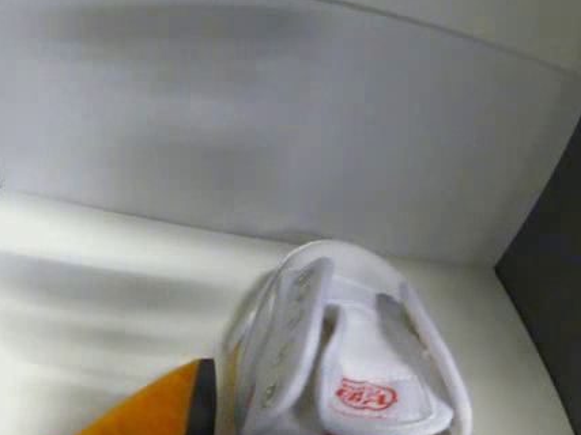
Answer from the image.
(1) Out of the point at (474, 378) and the point at (271, 226), which one is the farther away?
Solution: the point at (271, 226)
(2) whats closer to the camera the point at (448, 79) or the point at (75, 186)
Solution: the point at (448, 79)
(3) Could you figure out which of the point at (34, 375) and the point at (461, 276) is farther away?
Solution: the point at (461, 276)
